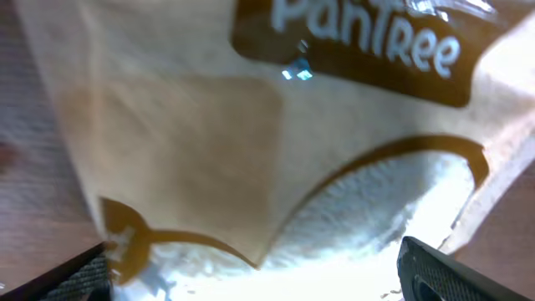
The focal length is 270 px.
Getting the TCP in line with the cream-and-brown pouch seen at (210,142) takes 1.8 cm left and 3.6 cm up.
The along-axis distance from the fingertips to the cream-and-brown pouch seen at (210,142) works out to 1.1 cm.
